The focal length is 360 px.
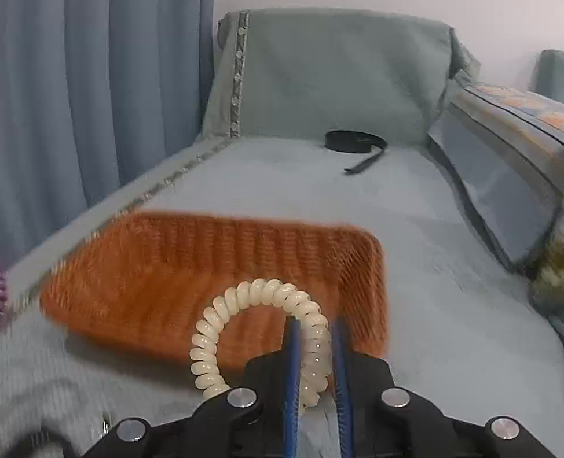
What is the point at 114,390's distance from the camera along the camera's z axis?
0.25 metres

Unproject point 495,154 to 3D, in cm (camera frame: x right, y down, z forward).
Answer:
(39.5, -14.4, 57.1)

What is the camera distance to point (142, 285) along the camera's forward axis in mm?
367

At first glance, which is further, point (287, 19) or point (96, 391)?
point (287, 19)

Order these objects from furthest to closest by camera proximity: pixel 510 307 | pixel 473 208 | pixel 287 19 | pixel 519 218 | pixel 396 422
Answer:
pixel 287 19 > pixel 473 208 > pixel 519 218 > pixel 510 307 > pixel 396 422

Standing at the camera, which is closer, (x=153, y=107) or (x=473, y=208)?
(x=473, y=208)

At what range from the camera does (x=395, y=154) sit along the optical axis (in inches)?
36.14

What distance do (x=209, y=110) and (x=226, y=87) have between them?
0.10 metres

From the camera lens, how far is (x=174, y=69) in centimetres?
101.3

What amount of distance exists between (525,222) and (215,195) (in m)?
0.51

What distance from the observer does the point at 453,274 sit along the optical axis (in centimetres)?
40.7

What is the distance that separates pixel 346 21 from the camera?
3.256 feet

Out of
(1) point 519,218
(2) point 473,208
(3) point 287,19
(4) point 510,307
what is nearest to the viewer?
(4) point 510,307

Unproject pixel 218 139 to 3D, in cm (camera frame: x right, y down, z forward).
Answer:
(-20.6, -28.6, 111.1)

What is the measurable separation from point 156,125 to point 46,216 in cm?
41.0

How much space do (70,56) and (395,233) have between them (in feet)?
2.42

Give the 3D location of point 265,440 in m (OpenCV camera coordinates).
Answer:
(-0.005, 0.047, 0.070)

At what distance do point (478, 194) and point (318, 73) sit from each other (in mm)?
682

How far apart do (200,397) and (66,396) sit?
123mm

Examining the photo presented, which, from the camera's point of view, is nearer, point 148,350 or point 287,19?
point 148,350

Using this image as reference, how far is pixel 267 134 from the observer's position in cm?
112.2

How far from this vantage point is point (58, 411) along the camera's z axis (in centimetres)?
22.6

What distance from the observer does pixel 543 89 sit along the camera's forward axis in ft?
3.20
